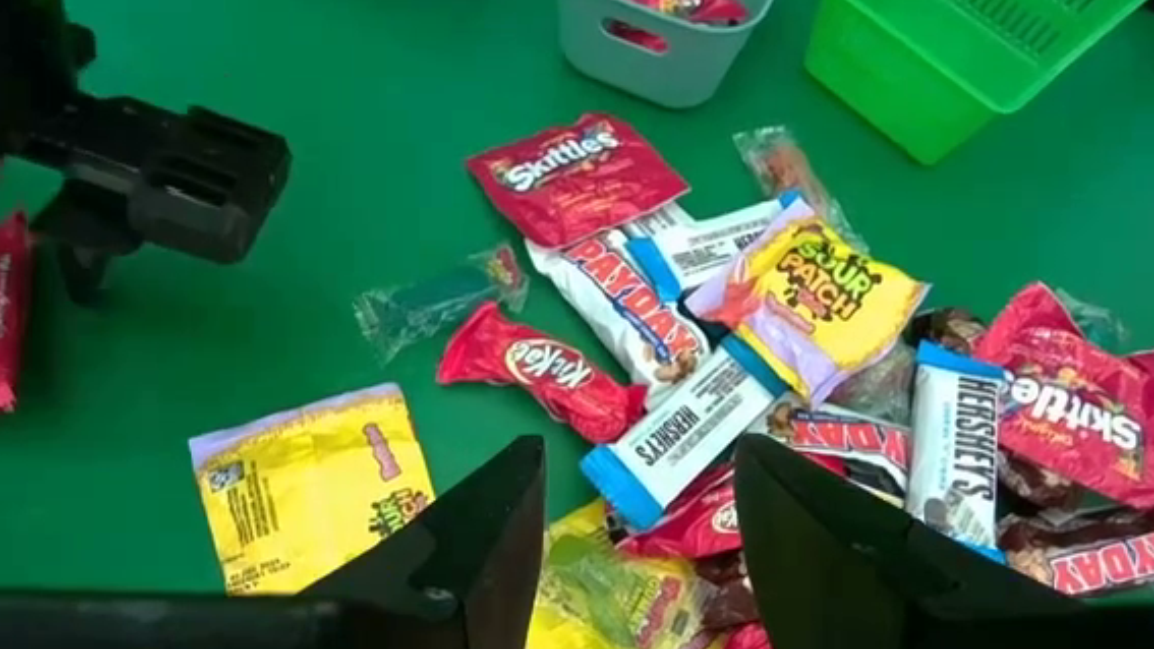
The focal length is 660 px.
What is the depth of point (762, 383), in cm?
26.7
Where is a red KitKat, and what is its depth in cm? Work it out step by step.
Position in the image: (540, 373)
Edges: (454, 335), (626, 432)
Apparent size = sqrt((626 - 454)^2 + (432 - 335)^2) = 197 px
Actual size: about 7.9 cm
Distance from the camera = focal length * actual size / apparent size = 660 * 7.9 / 197 = 26.5 cm
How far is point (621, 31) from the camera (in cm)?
31.6
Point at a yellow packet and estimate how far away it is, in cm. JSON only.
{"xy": [310, 485], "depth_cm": 24.1}
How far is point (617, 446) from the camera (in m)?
0.241
